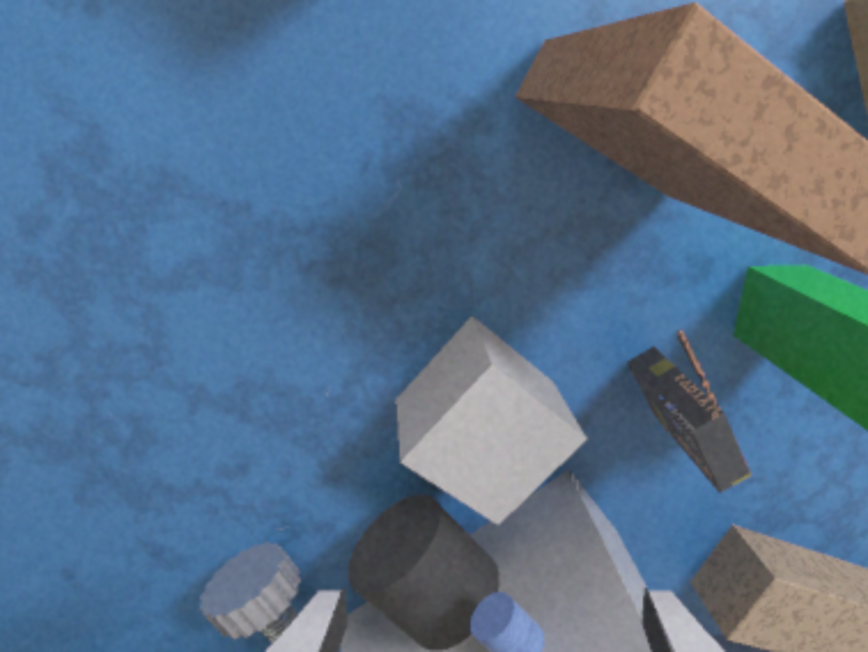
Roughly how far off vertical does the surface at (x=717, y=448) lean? 89°
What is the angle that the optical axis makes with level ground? 69°
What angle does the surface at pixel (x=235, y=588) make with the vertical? 0°
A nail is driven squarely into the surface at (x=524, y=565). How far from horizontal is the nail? 0°
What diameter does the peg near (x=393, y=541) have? 2 in
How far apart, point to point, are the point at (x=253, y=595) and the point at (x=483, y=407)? 5 in
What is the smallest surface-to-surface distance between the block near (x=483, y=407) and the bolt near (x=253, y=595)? 3 in
